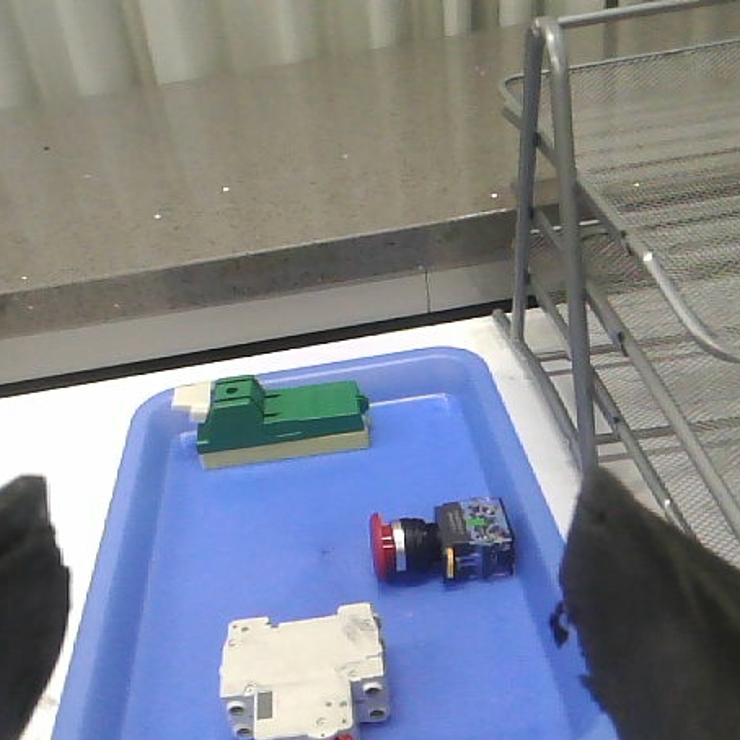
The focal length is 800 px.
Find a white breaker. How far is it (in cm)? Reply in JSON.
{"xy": [300, 683], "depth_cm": 36.6}
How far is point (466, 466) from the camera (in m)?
0.523
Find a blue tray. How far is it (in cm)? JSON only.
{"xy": [207, 546], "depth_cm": 49.7}
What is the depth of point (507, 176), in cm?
68.3
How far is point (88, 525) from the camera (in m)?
0.534
